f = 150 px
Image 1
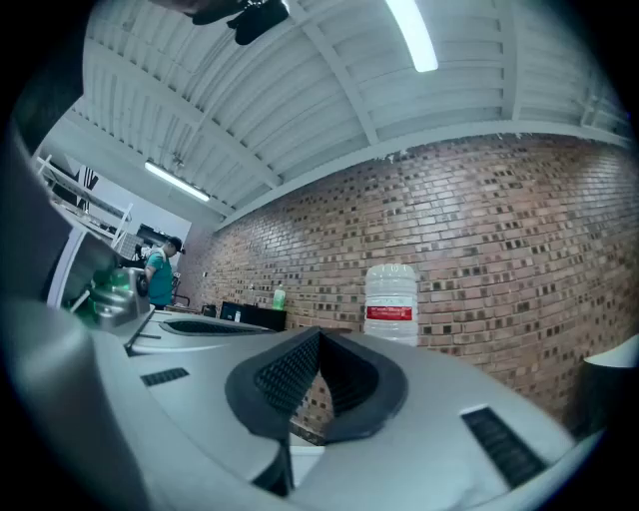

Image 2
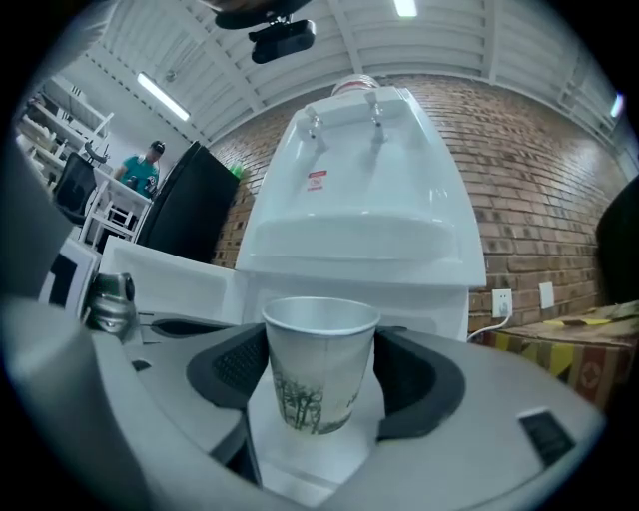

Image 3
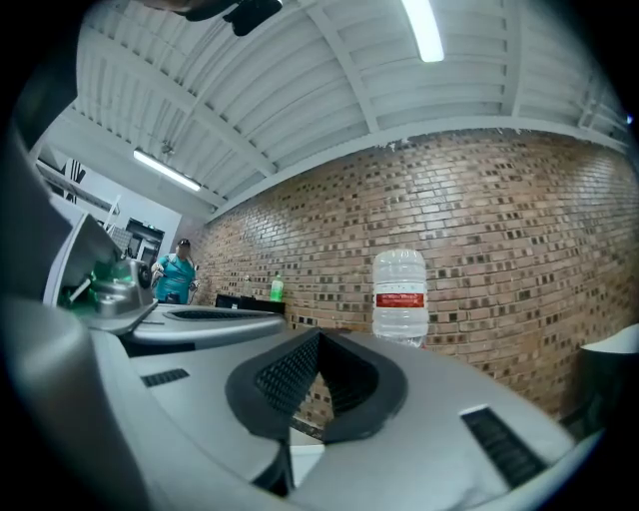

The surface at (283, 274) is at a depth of 124.7 centimeters.
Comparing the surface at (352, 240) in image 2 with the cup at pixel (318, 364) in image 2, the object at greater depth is the surface at (352, 240) in image 2.
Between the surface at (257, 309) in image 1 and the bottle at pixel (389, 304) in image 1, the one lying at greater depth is the surface at (257, 309) in image 1.
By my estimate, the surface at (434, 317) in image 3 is 65.6 centimeters from the camera.
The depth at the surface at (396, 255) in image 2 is 12.4 centimeters.
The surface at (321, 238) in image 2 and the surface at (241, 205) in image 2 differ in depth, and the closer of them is the surface at (321, 238) in image 2.
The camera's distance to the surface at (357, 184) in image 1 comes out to 128.7 centimeters.
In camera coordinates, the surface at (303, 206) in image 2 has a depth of 23.6 centimeters.
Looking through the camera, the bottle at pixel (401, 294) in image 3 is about 51.8 centimeters away.
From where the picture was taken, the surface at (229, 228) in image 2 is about 79.9 centimeters away.
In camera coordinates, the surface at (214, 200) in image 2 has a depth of 77.0 centimeters.
